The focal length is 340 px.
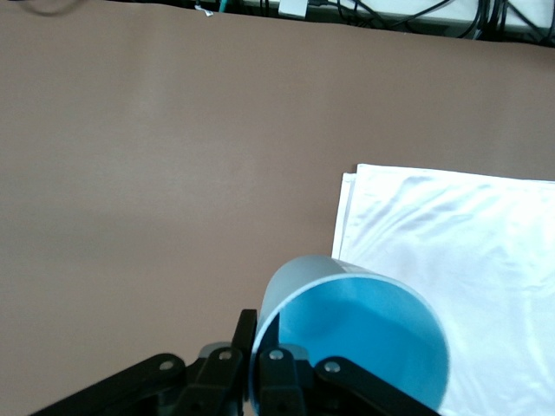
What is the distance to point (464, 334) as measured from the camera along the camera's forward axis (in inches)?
19.05

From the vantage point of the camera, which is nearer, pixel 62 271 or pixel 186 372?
pixel 186 372

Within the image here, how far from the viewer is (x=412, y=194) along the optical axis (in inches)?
18.76

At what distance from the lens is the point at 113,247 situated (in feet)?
1.62

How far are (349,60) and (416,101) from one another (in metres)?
0.11

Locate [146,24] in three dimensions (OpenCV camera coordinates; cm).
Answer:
(-19.3, -27.0, 48.1)

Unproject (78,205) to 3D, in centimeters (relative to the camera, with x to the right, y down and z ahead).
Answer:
(-29.8, -0.9, 49.4)

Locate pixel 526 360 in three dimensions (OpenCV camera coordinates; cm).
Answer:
(35.7, 21.5, 48.3)

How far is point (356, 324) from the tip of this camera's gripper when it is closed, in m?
0.06

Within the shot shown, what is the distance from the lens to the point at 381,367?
0.17m

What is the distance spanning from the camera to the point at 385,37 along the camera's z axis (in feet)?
1.54

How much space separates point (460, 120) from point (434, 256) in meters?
0.20

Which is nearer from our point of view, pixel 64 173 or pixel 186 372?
pixel 186 372

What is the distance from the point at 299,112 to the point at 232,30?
5.95 inches

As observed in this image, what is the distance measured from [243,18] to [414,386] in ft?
1.63

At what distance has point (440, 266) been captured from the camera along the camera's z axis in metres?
0.48

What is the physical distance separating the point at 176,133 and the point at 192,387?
17.46 inches

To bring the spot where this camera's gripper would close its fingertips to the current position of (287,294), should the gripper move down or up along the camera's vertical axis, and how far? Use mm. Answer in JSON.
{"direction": "up", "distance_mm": 30}

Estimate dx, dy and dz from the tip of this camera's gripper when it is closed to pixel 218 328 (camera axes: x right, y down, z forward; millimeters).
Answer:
(-81, 111, 331)

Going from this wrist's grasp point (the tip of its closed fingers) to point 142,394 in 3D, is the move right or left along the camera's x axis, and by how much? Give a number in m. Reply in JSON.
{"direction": "left", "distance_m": 0.030}

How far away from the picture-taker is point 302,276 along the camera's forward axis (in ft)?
0.47

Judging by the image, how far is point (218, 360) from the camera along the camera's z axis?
0.376 ft

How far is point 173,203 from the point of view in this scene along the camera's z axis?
49.0 cm

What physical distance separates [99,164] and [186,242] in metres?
0.17
